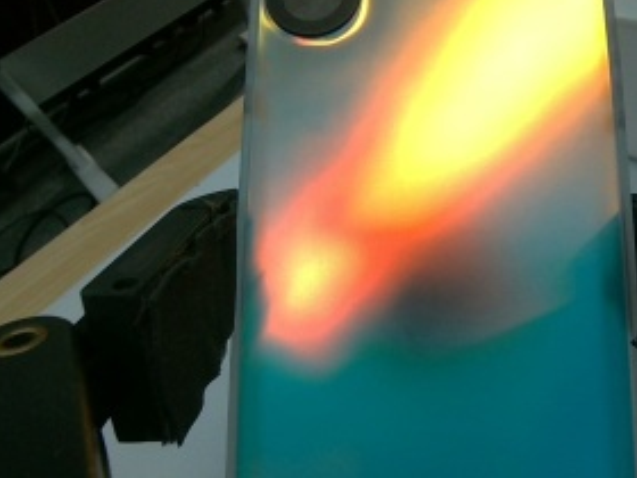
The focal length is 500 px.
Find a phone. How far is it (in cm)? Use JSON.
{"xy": [433, 353], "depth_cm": 7.9}
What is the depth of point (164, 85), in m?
1.86
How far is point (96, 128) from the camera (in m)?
1.76
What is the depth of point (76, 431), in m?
0.05
